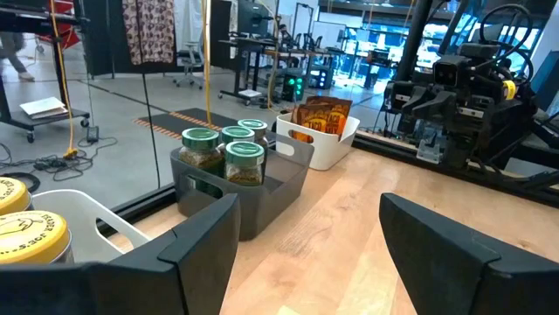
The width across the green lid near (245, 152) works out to 1.7 inches.
